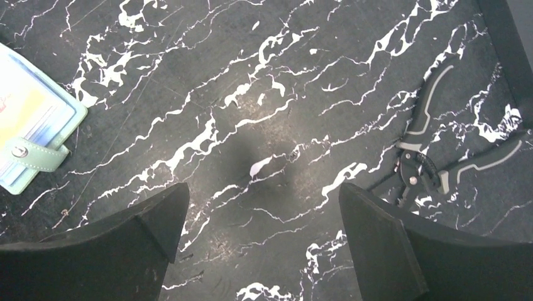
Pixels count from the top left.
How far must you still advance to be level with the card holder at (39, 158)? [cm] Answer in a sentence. Only counting the approach direction, the card holder at (39, 158) is forward of the fingertip plane by 6.3 cm.
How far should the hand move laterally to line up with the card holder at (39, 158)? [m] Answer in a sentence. The off-center distance of the card holder at (39, 158) from the gripper centerline is 0.188 m left.
